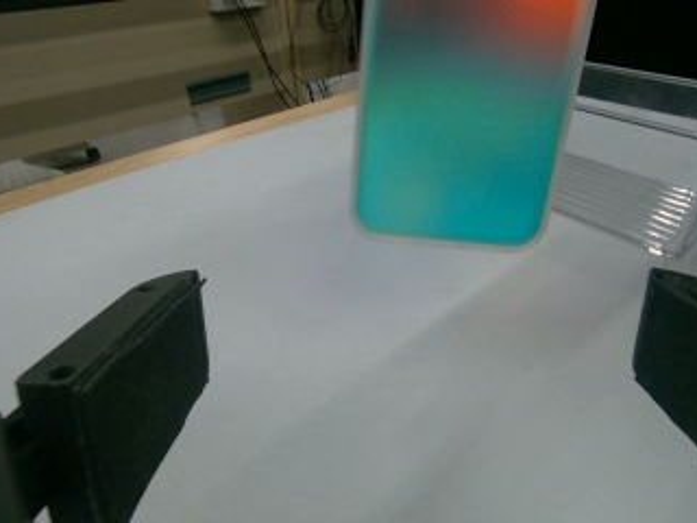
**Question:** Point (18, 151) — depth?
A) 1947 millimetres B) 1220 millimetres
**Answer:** B

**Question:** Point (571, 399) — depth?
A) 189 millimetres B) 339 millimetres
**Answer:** A

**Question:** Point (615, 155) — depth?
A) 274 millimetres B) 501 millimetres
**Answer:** A

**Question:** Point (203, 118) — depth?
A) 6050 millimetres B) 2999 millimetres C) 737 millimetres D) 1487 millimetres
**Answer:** D

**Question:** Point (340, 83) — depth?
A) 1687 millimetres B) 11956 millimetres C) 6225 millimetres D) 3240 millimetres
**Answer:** A

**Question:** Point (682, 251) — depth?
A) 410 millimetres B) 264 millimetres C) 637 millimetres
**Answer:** B

